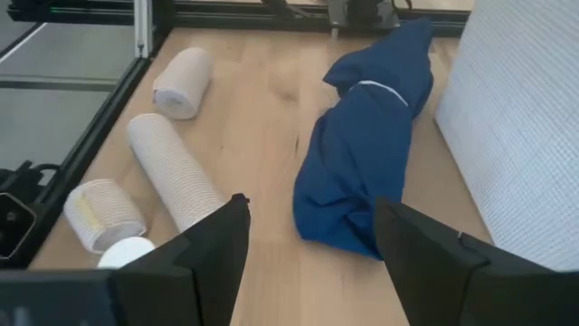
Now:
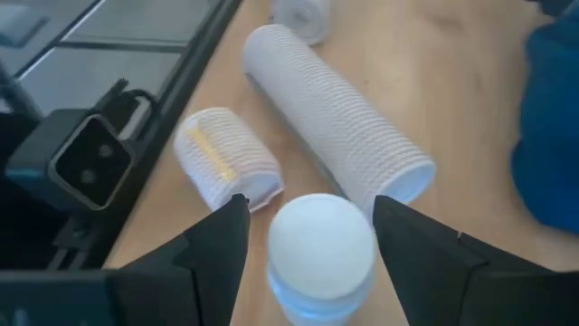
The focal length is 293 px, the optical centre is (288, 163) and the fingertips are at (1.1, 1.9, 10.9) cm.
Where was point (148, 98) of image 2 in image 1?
[54, 168]
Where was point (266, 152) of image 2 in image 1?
[132, 208]
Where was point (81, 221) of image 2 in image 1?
out of view
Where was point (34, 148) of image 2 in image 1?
out of view
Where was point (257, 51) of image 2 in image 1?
[135, 134]
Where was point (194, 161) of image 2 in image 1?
[76, 219]
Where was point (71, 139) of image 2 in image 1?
out of view
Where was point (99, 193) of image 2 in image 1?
[5, 247]
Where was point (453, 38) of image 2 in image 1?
[290, 109]
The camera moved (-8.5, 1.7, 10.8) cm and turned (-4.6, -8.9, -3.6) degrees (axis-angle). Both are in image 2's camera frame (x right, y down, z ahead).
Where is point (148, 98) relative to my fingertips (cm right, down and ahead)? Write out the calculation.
Match in image 1: (54, 168)
Lens distortion: small
With the camera's turn undone = (54, 168) rotated by (4.6, 8.9, 3.6) degrees = (121, 133)
Parallax in y = 133 - 98 = 35 px
Pixels from centre = 133 - 163 = -30 px
Depth = (focal length * move down - pixels from centre * move ahead) / parallax = (293 * 1.7 - (-30) * 10.8) / 35 = (498.1 - (-324)) / 35 = 822.1 / 35 = 23.5 cm
Right of the camera = (x - centre x) * depth / focal length = (148 - 288) * 23.5 / 293 = -11.2 cm
Down from the camera = (y - centre y) * depth / focal length = (98 - 163) * 23.5 / 293 = -5.2 cm
Offset = (right, down, depth) - fingertips = (-11.2, -5.2, 23.5) - (1.1, 1.9, 10.9) = (-12.3, -7.1, 12.6) cm
Would the fingertips close on that exact spot? no
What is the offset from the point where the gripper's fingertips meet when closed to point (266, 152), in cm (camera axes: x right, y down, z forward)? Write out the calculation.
Match in image 1: (132, 208)
Lens distortion: small
With the camera's turn undone = (132, 208) rotated by (4.6, 8.9, 3.6) degrees = (186, 174)
Parallax in x = 186 - 266 = -80 px
Pixels from centre = 186 - 288 = -102 px
Depth = (focal length * move right - pixels from centre * move ahead) / parallax = (293 * (-8.5) - (-102) * 10.8) / (-80) = (-2490.5 - (-1101.6)) / (-80) = -1388.9 / (-80) = 17.4 cm
Right of the camera = (x - centre x) * depth / focal length = (266 - 288) * 17.4 / 293 = -1.3 cm
Down from the camera = (y - centre y) * depth / focal length = (152 - 163) * 17.4 / 293 = -0.7 cm
Offset = (right, down, depth) - fingertips = (-1.3, -0.7, 17.4) - (1.1, 1.9, 10.9) = (-2.4, -2.6, 6.5) cm
Would the fingertips close on that exact spot? no
